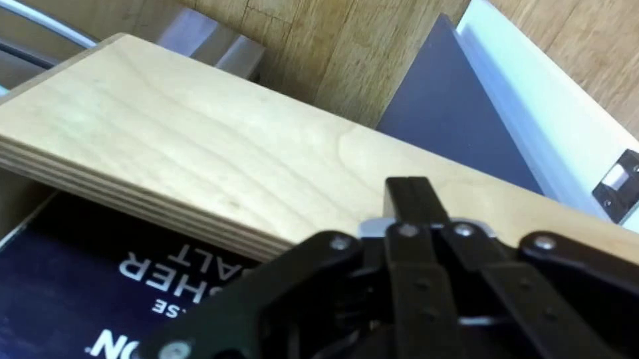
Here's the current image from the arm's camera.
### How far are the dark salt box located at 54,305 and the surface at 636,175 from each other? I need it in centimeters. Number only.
52.6

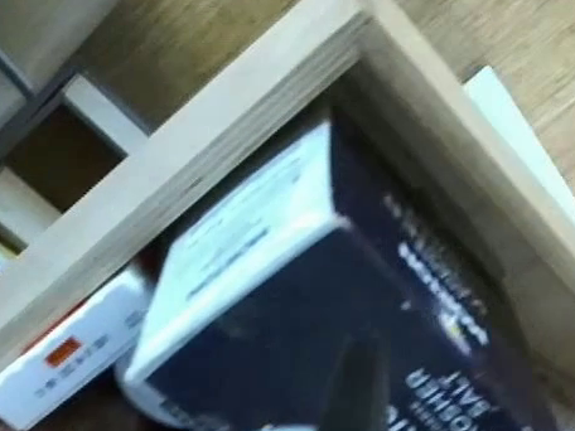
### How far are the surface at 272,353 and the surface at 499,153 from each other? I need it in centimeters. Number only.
12.9

